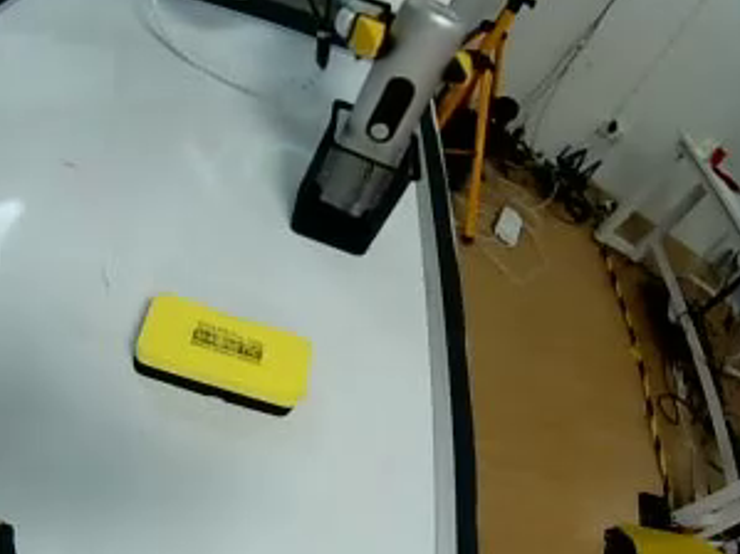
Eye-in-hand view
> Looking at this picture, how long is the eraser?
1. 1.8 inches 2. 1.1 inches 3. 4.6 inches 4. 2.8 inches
3
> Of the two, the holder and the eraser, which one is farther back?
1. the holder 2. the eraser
1
